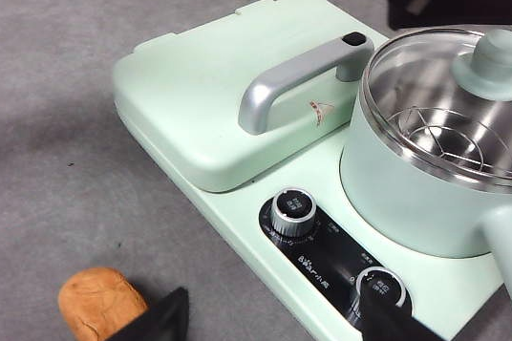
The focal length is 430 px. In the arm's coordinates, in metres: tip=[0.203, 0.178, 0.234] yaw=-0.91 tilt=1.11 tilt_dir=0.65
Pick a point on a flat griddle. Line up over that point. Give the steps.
Flat griddle: at (226, 103)
Going straight down, the gripper lands: below the picture
Offset right in the picture ≈ -0.038 m
Offset up in the picture ≈ 0.241 m
Picture right, in the arm's axes = (cos(yaw), sin(yaw)) = (cos(-0.91), sin(-0.91)) = (0.614, -0.790)
Picture up, in the arm's axes = (-sin(yaw), cos(yaw)) = (0.790, 0.614)
Move = offset right * picture right + offset up * picture up = -0.038 * (0.614, -0.790) + 0.241 * (0.790, 0.614) = (0.167, 0.178) m
Target = tip + move = (0.203, 0.178) + (0.167, 0.178) = (0.370, 0.356) m
Distance to move = sqrt(0.167^2 + 0.178^2) = 0.244 m
Lined up to begin with (within 0.02 m)? 0.244 >= 0.02, so no
